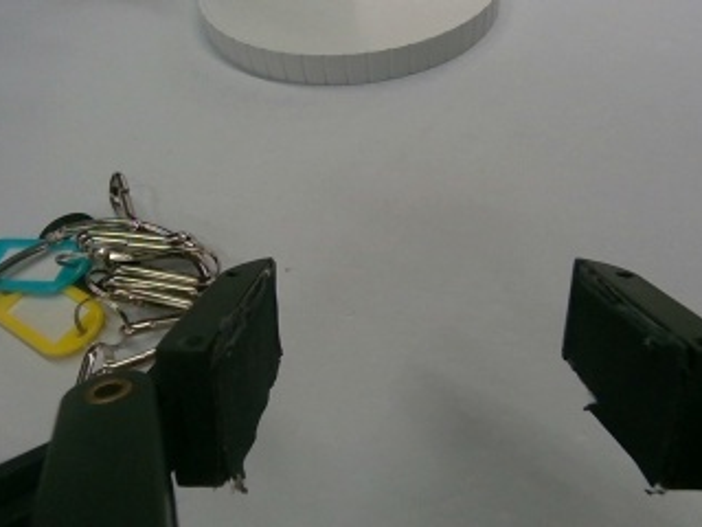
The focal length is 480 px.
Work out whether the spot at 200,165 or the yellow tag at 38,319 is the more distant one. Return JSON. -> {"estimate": "spot at 200,165"}
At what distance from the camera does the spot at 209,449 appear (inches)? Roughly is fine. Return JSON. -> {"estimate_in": 3}
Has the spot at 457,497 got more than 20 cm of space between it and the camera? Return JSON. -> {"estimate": false}
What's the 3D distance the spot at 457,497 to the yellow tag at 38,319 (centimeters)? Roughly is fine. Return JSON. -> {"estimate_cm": 14}
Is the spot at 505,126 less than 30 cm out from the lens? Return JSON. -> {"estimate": true}
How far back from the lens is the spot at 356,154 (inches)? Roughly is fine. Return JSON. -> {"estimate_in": 8}
